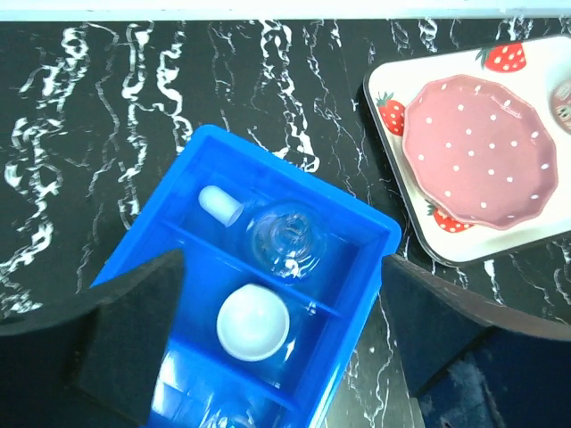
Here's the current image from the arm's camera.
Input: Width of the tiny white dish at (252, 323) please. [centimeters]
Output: 6.4 cm
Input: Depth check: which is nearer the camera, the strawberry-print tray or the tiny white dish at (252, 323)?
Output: The tiny white dish
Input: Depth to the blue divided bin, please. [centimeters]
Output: 31.7 cm
